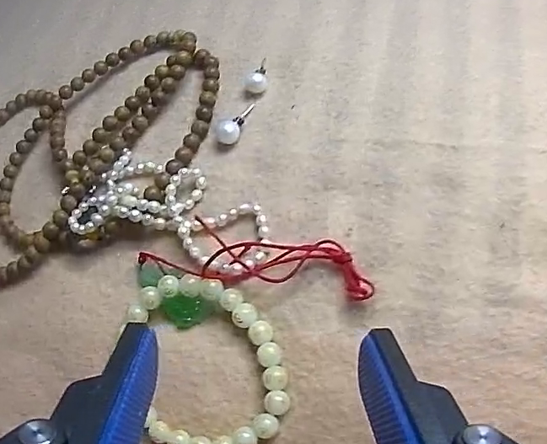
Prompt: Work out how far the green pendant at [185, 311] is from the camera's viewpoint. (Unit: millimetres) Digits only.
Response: 174

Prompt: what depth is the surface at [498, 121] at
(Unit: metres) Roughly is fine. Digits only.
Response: 0.17

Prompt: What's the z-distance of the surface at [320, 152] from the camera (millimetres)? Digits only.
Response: 186

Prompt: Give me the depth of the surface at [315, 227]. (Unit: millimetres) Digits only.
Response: 175

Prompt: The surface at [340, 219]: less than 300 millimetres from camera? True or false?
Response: true

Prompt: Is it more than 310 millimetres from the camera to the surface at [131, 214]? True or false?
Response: false

